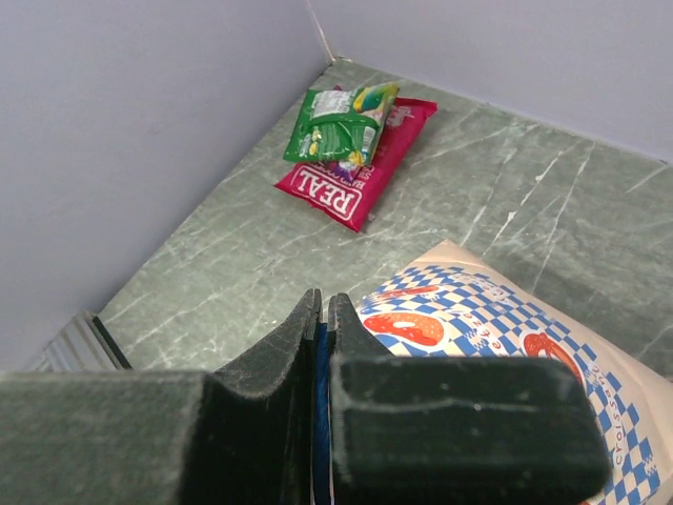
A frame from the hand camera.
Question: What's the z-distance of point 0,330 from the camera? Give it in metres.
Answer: 0.682 metres.

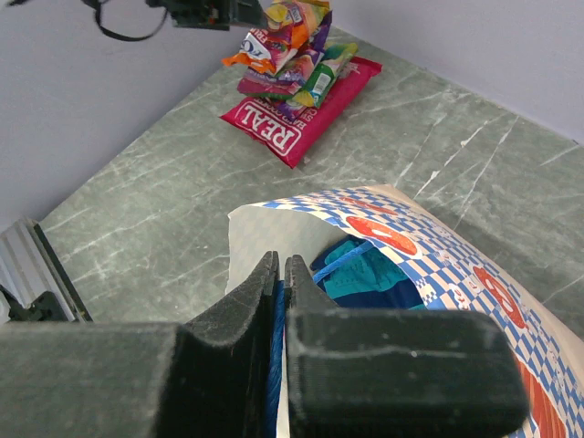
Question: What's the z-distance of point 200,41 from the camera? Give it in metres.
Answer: 0.735 metres.

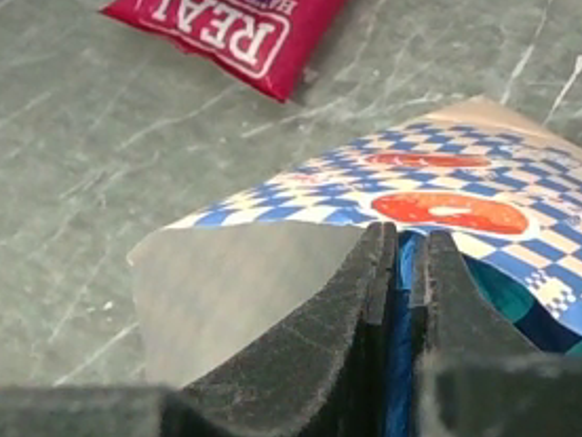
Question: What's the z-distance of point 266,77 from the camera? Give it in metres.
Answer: 0.615 metres.

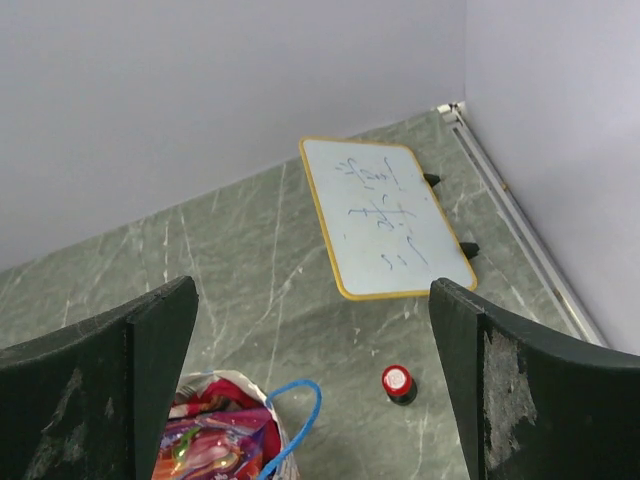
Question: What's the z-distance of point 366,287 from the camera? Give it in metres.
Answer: 0.490 metres.

